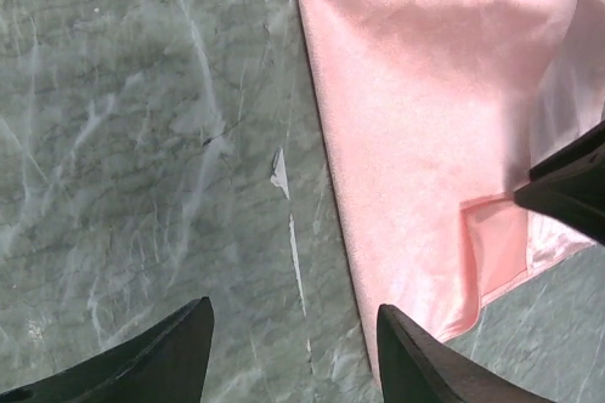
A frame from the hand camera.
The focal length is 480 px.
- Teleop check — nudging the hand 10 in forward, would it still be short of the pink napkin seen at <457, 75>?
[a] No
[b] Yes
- a
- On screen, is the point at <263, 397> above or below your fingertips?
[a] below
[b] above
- a
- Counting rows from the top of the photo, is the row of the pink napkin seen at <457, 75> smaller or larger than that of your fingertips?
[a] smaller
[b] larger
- a
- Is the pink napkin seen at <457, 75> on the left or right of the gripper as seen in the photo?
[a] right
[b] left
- a
